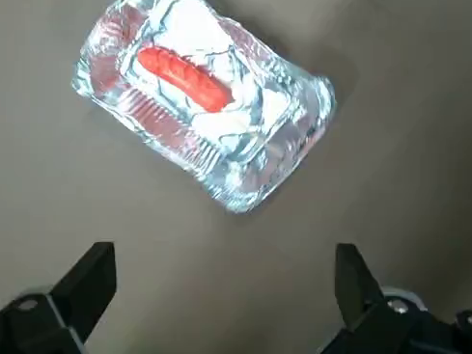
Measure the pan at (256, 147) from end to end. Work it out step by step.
Physical size ≈ 22.5 cm
Endpoints: (106, 9), (301, 160)
Size in the image = √((301 − 106)² + (160 − 9)²) = 247 px
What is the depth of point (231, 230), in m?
0.43
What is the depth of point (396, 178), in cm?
40.4
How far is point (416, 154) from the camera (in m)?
0.40
